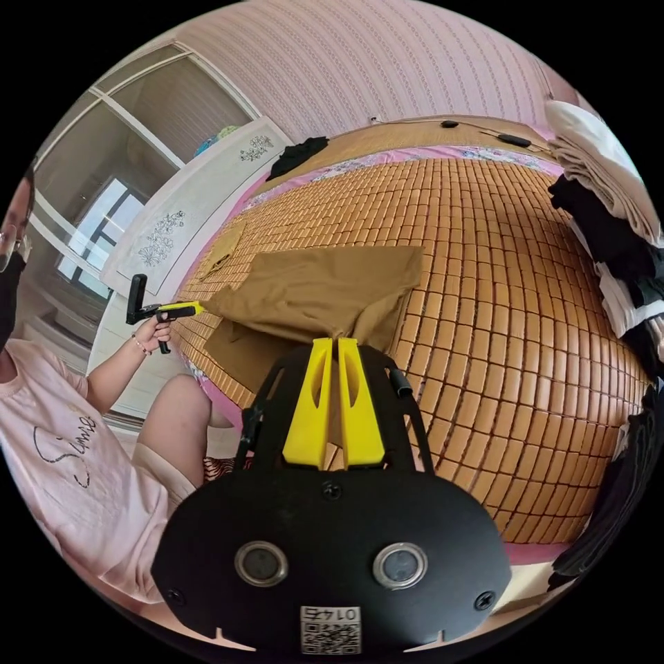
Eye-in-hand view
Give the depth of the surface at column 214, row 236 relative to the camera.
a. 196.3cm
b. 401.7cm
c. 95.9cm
c
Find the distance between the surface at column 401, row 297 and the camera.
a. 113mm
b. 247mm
b
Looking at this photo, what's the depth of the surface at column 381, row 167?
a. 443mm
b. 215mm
a
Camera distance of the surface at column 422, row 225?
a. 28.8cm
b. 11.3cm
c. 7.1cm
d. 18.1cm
a
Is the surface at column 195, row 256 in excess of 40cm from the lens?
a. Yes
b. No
a
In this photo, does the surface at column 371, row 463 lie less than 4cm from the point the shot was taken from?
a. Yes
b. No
b
